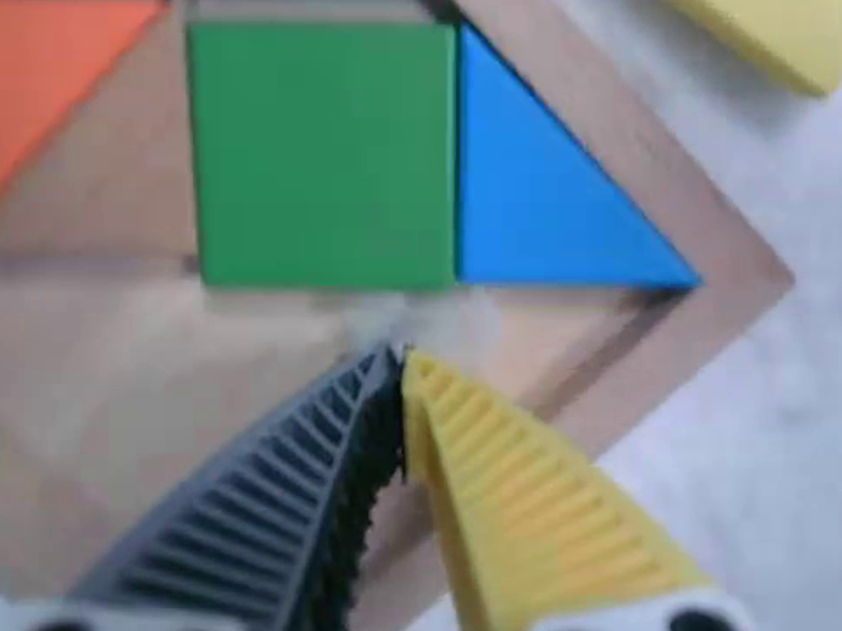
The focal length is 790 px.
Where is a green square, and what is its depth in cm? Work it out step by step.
Location: (323, 123)
Opposite edges: (320, 286), (323, 25)
Size in the image = sqrt((323 - 320)^2 + (286 - 25)^2) = 261 px
Real size ≈ 3.5 cm
Depth = focal length * real size / size in the image = 790 * 3.5 / 261 = 10.6 cm
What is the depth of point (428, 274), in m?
0.110
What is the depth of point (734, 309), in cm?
11.2
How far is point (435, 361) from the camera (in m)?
0.120
